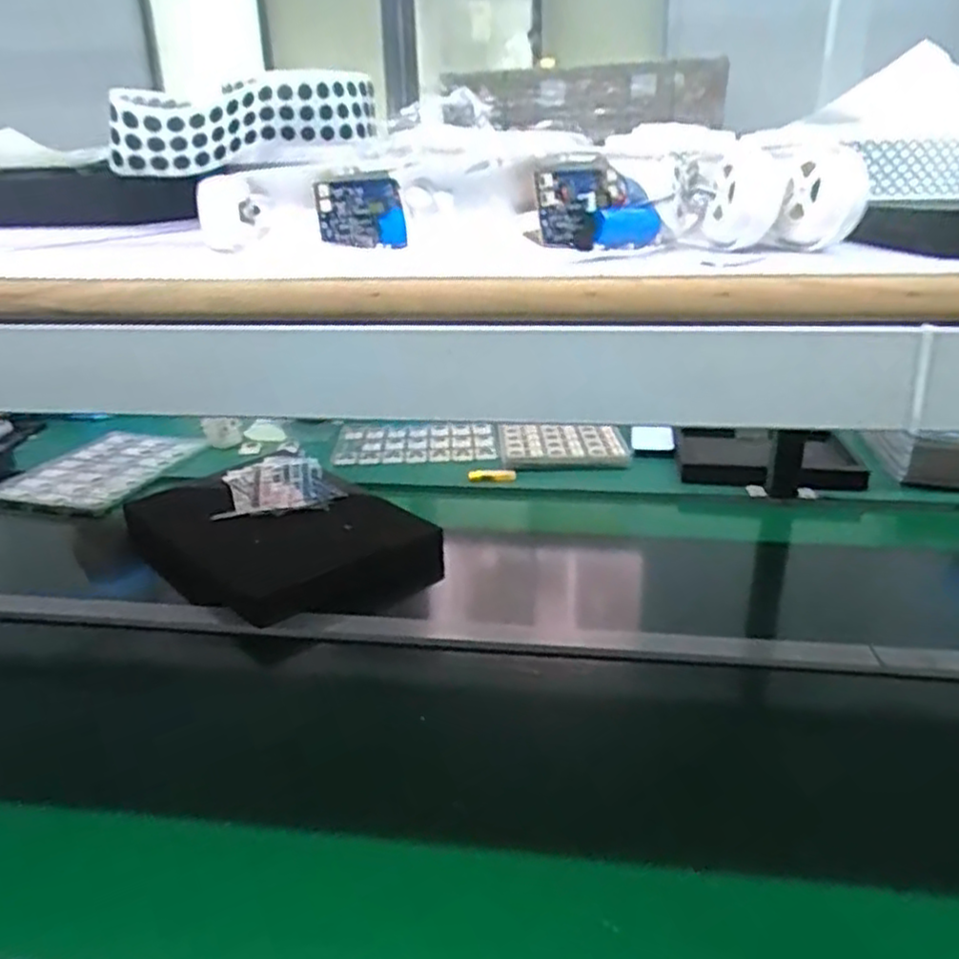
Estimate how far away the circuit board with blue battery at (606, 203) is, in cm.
37.5
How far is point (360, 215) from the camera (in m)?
0.419
